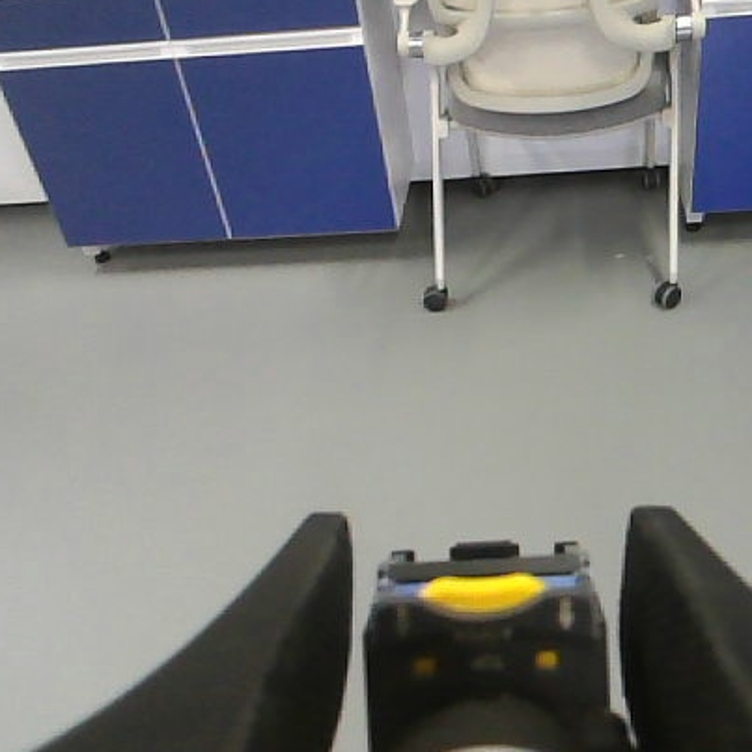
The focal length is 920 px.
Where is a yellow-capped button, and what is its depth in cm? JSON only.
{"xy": [497, 592], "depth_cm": 10.6}
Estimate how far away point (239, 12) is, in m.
1.83
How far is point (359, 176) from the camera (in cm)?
204.5
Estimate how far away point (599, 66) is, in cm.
168.0
